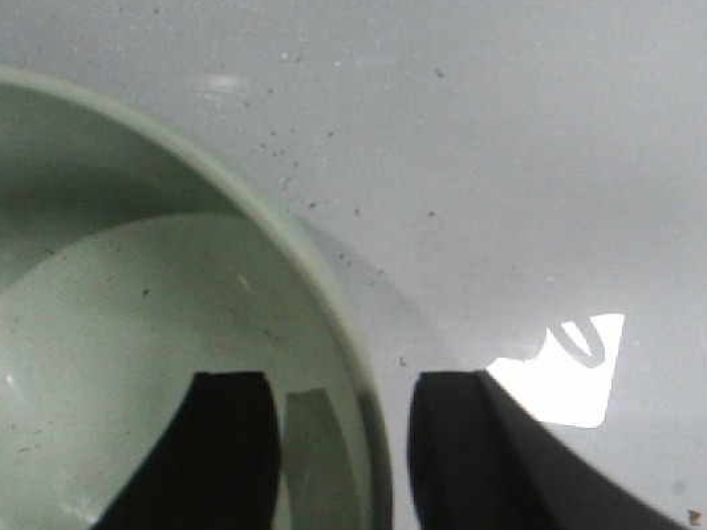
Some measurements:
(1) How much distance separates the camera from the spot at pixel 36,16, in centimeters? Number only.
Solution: 15
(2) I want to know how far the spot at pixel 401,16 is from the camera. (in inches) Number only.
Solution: 6
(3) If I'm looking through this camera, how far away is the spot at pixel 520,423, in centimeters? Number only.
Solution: 10
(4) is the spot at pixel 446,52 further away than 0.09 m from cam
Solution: Yes
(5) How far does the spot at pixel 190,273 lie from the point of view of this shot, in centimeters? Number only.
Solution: 16
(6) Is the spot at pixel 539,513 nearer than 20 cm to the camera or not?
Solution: Yes
